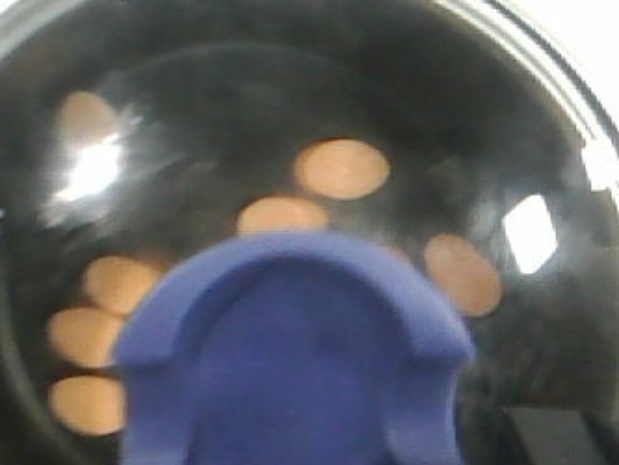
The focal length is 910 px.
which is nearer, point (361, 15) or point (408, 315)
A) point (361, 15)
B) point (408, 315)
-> B
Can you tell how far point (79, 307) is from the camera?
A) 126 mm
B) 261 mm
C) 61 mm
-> B
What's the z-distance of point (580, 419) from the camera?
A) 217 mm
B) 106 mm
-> B
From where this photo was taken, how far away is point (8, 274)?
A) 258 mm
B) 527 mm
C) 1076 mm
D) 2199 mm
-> A
